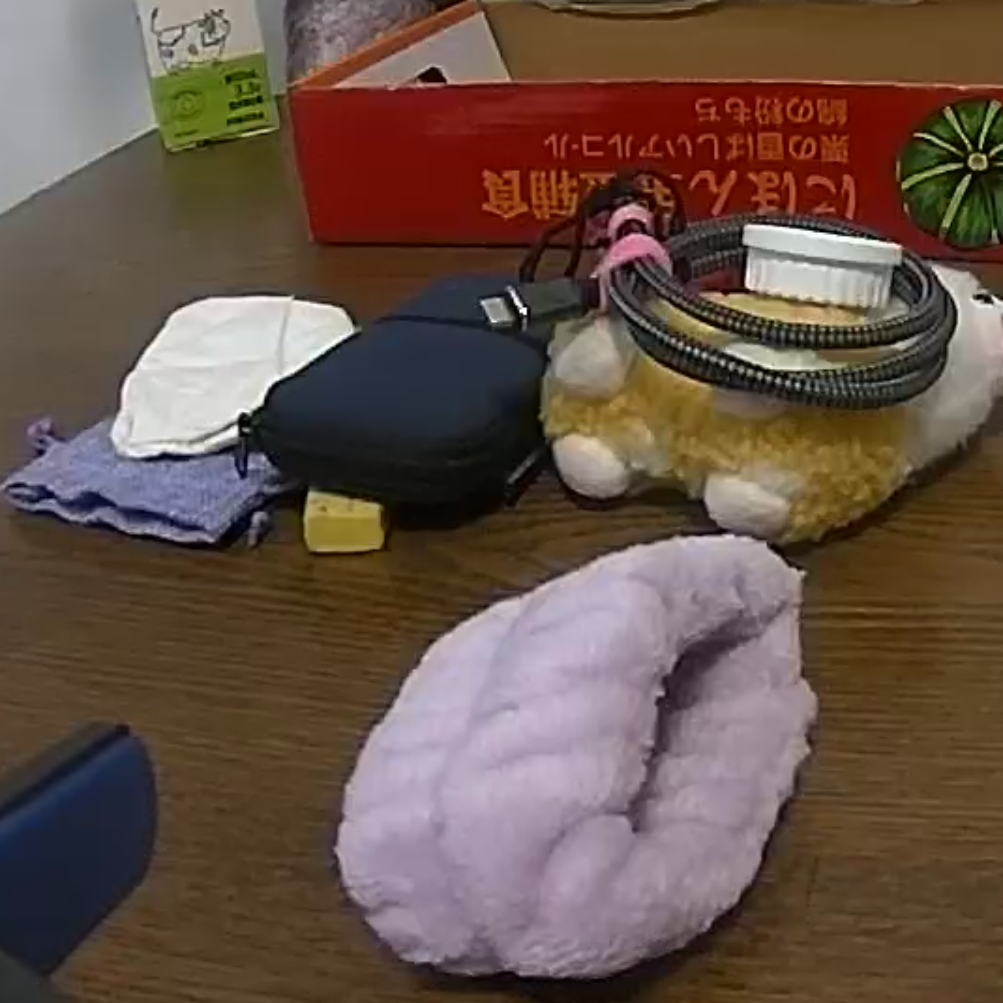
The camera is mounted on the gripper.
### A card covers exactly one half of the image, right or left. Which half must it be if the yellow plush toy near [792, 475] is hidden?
Right

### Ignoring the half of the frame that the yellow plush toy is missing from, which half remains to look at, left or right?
Right

